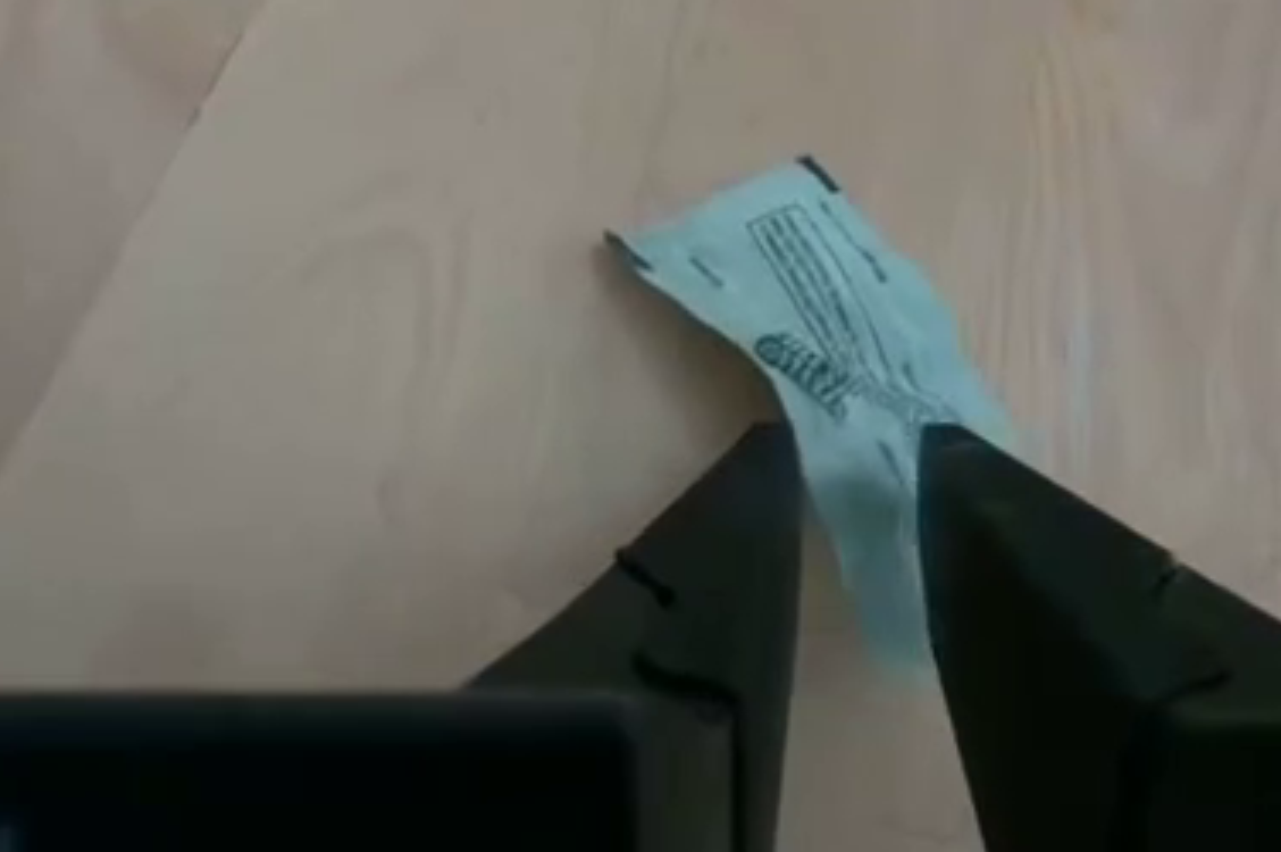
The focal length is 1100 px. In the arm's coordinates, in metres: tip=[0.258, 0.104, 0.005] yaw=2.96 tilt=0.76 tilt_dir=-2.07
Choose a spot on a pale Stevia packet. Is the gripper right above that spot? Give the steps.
Pale Stevia packet: pixel (805, 291)
Spot straight below the gripper: (831, 476)
Offset right in the image ≈ -0.003 m
Offset up in the image ≈ 0.020 m
Image right, in the arm's axes = (cos(yaw), sin(yaw)) = (cos(2.96), sin(2.96)) = (-0.984, 0.181)
Image up, in the arm's axes = (-sin(yaw), cos(yaw)) = (-0.181, -0.984)
Move = offset right × image right + offset up × image up = -0.003 × (-0.984, 0.181) + 0.020 × (-0.181, -0.984) = (-0.001, -0.020) m
New position = tip + move = (0.258, 0.104) + (-0.001, -0.020) = (0.257, 0.084) m
Length of the move = √((-0.001)² + (-0.020)²) = 0.02002 m
Lined up (within 0.02 m)? 0.02002 ≥ 0.02, so no
